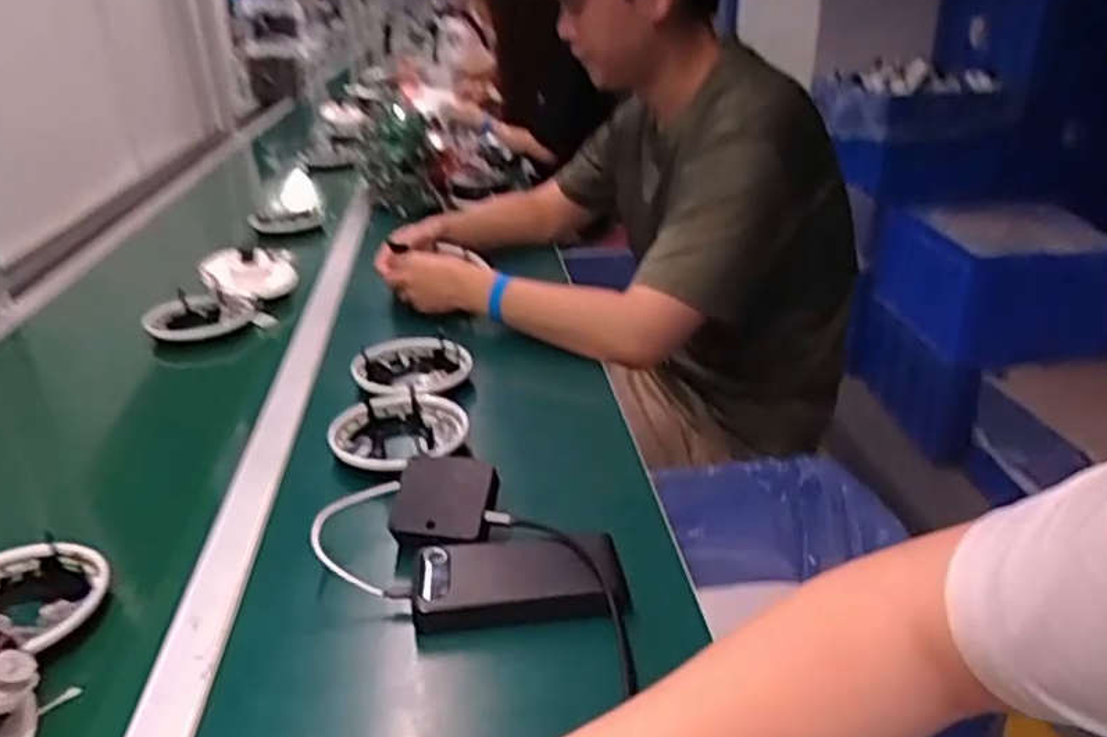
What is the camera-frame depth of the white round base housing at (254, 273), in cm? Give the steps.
Edge pixels: (198, 266), (299, 279)
Real size parallel to the image plane ~ 15.3 cm
Apparent size = sqrt((299 - 198)**2 + (279 - 266)**2) = 102 px
Focal length ~ 820 px
Distance from the camera = focal length * real size / apparent size = 820 * 15.3 / 102 = 123.0 cm
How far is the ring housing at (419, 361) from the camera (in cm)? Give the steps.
Edge pixels: (350, 367), (473, 363)
Real size parallel to the image plane ~ 14.8 cm
Apparent size = sqrt((473 - 350)**2 + (367 - 363)**2) = 123 px
Distance from the camera = focal length * real size / apparent size = 820 * 14.8 / 123 = 98.7 cm
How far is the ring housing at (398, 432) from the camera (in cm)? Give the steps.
Edge pixels: (326, 442), (470, 424)
Real size parallel to the image plane ~ 15.0 cm
Apparent size = sqrt((470 - 326)**2 + (442 - 424)**2) = 145 px
Distance from the camera = focal length * real size / apparent size = 820 * 15.0 / 145 = 84.8 cm
